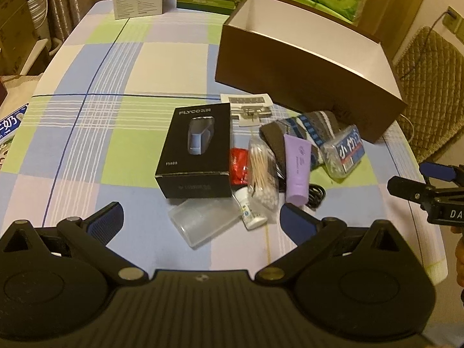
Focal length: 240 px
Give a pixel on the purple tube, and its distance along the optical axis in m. column 297, row 164, 0.294 metres
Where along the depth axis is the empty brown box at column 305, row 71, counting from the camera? Looks like 0.341 metres.
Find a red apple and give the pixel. I can't find the red apple in this picture.
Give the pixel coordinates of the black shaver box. column 197, row 151
